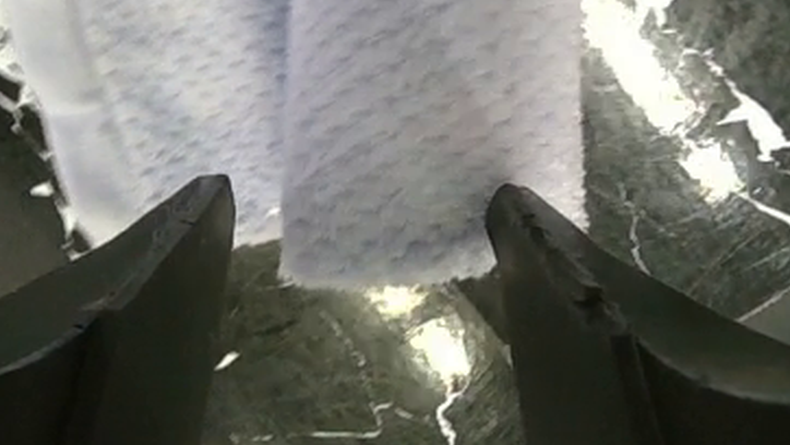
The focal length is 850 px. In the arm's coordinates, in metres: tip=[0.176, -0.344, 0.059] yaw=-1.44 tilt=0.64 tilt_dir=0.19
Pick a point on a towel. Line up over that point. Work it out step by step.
Towel: pixel (219, 9)
Spot straight below the gripper: (364, 202)
Gap right in the picture ≈ -0.031 m
Gap up in the picture ≈ 0.030 m
Picture right, in the arm's axes = (cos(yaw), sin(yaw)) = (cos(-1.44), sin(-1.44)) = (0.130, -0.991)
Picture up, in the arm's axes = (-sin(yaw), cos(yaw)) = (0.991, 0.130)
Move = gap right × picture right + gap up × picture up = -0.031 × (0.130, -0.991) + 0.030 × (0.991, 0.130) = (0.026, 0.035) m
New position = tip + move = (0.176, -0.344) + (0.026, 0.035) = (0.202, -0.309) m
Distance to move = √(0.026² + 0.035²) = 0.044 m
Already lined up (within 0.02 m)? 0.044 ≥ 0.02, so no
